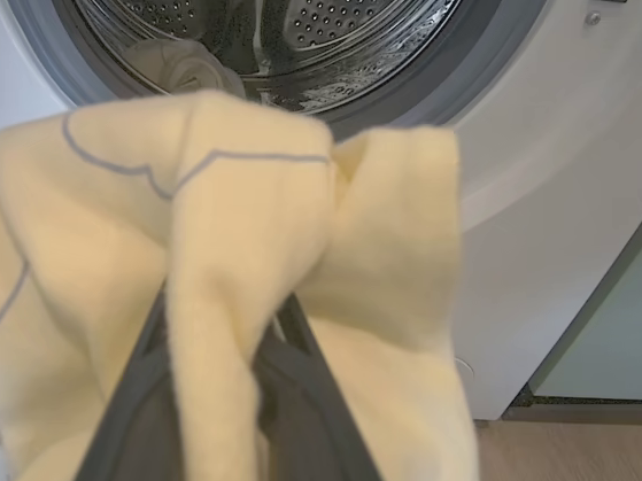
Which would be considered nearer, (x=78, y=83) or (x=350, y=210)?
(x=350, y=210)

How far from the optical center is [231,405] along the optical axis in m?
0.073

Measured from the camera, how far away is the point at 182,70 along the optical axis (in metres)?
0.527

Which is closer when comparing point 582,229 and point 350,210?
point 350,210

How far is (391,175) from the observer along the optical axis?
94mm

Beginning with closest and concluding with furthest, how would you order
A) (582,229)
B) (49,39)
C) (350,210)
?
(350,210) < (49,39) < (582,229)

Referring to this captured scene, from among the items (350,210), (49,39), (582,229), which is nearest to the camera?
(350,210)

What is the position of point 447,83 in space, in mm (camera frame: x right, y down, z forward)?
(83, -104, 383)

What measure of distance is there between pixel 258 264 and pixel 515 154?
37.5 centimetres

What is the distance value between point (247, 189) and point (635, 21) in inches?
14.24

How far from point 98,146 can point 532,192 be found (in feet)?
1.258

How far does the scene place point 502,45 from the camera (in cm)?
36.6

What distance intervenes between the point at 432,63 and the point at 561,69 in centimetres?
8.0

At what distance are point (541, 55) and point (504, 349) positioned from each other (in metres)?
0.294

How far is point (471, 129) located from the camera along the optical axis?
41.1cm

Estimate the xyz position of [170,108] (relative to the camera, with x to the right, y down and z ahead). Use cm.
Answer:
(-2.6, -2.3, 9.5)

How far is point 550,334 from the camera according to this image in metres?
0.557

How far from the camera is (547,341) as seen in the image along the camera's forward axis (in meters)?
0.564

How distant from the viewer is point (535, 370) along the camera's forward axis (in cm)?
60.2

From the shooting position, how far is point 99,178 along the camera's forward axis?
0.324 feet

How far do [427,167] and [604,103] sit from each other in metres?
0.347

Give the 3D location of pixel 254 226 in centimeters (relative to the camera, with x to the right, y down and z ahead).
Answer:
(-1.0, -0.2, 8.3)

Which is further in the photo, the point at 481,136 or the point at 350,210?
the point at 481,136
